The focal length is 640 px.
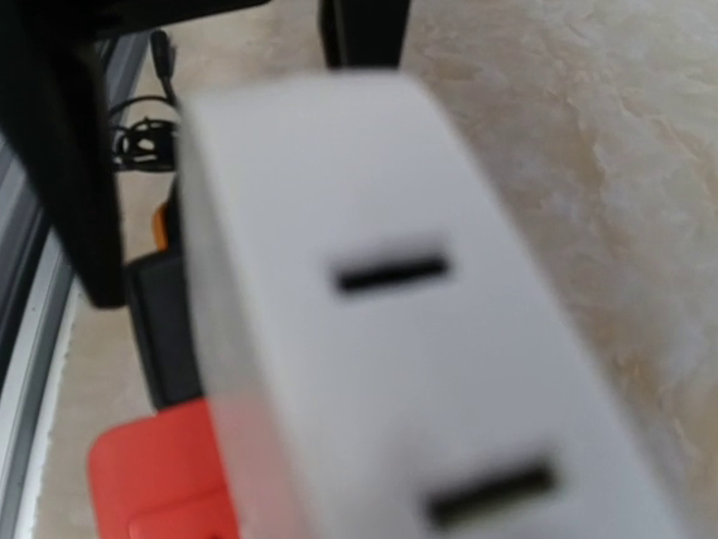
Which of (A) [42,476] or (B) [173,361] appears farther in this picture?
(A) [42,476]

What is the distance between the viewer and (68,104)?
0.380 ft

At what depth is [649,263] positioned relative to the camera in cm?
20.9

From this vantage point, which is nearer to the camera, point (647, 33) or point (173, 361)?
point (173, 361)

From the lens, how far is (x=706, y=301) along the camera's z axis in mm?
200

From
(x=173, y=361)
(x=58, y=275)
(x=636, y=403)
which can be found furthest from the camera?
(x=58, y=275)

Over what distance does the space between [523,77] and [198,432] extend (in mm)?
229

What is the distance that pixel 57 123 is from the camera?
10.8 cm

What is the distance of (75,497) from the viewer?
170 mm

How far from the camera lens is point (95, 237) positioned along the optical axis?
4.66 inches

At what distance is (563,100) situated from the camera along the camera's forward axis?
258mm

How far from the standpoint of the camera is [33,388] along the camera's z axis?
209 millimetres

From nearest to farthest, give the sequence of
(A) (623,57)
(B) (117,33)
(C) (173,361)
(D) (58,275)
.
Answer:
(C) (173,361)
(B) (117,33)
(D) (58,275)
(A) (623,57)

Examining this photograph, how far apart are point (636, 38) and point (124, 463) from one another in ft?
0.963

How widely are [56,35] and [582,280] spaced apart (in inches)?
6.65

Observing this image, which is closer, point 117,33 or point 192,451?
point 192,451

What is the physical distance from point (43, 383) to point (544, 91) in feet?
0.746

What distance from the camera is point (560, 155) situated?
0.239 metres

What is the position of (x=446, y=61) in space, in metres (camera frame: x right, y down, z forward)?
(0.038, -0.092, 0.275)

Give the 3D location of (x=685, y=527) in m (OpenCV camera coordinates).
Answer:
(0.090, 0.071, 0.159)

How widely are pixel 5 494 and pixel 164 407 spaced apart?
5.09 inches

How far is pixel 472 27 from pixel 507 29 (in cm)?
1.7

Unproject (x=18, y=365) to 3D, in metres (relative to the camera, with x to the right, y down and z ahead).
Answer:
(-0.122, 0.034, 0.213)
